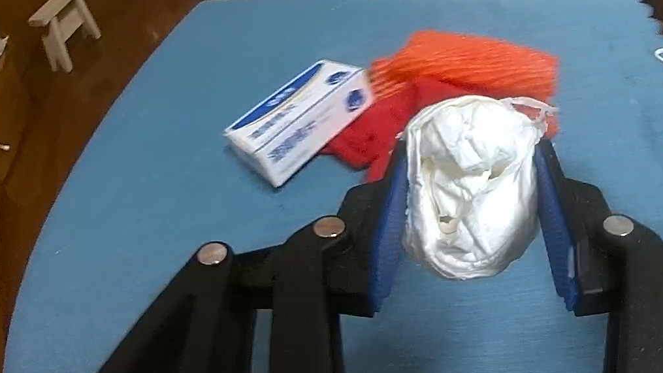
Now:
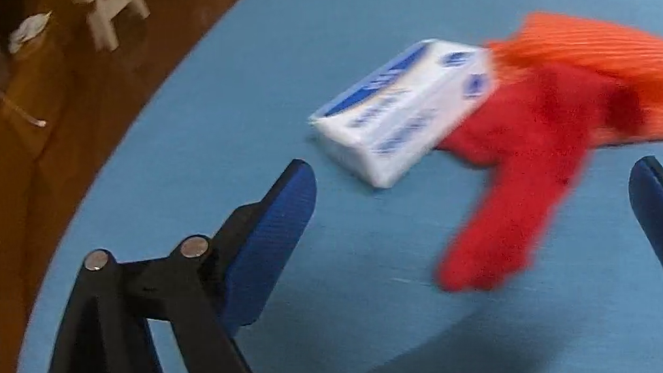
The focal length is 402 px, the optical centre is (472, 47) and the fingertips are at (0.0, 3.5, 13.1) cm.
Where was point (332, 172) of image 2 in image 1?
[243, 175]
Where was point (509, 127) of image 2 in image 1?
[377, 135]
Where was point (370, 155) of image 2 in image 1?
[266, 160]
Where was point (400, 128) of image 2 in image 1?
[289, 137]
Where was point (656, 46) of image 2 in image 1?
[517, 59]
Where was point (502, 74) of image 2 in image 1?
[383, 88]
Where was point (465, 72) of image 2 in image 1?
[345, 89]
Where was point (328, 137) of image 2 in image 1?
[238, 146]
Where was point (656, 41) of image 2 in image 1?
[521, 54]
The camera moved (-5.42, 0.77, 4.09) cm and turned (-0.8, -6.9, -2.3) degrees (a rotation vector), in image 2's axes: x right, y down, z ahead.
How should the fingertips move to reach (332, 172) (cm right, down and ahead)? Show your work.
Match in image 1: (243, 175)
Lens distortion: too large to triangulate
Estimated depth ≈ 22.7 cm
Right of the camera ≈ -8.5 cm
Down from the camera ≈ 7.7 cm
Offset = (right, down, depth) - fingertips = (-8.5, 7.7, 22.7) - (0.0, 3.5, 13.1) = (-8.5, 4.2, 9.6) cm
Would the fingertips close on that exact spot? no
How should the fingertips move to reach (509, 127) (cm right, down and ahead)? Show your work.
Match in image 1: (377, 135)
Lens distortion: small
Corrected for the turn = (377, 135) rotated by (0.8, 6.9, 2.3) degrees = (424, 125)
Shift in x = 424 - 509 = -85 px
Pixels from centre = 424 - 472 = -48 px
Depth = (focal length · move right - pixels from centre · move ahead) / shift = (402 · (-5.42) - (-48) · 4.09) / (-85) = (-2178.84 - (-196.32)) / (-85) = -1982.52 / (-85) = 23.3 cm
Right of the camera = (x - centre x) · depth / focal length = (509 - 472) · 23.3 / 402 = 2.1 cm
Down from the camera = (y - centre y) · depth / focal length = (127 - 47) · 23.3 / 402 = 4.6 cm
Offset = (right, down, depth) - fingertips = (2.1, 4.6, 23.3) - (0.0, 3.5, 13.1) = (2.1, 1.1, 10.2) cm
Would the fingertips close on that exact spot? no
